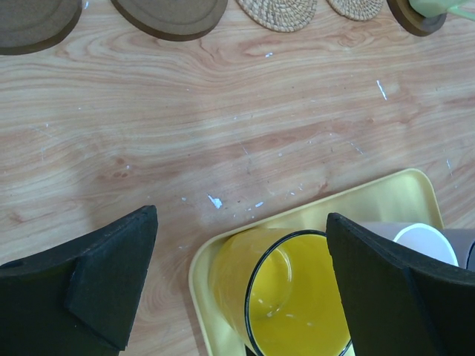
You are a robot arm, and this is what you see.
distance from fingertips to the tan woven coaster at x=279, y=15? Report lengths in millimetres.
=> Roughly 244 millimetres
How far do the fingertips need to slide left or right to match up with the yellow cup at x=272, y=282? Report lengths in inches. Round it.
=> Right by 1 inch
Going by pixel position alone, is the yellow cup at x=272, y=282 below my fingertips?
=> Yes
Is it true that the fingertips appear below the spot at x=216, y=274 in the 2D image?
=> No
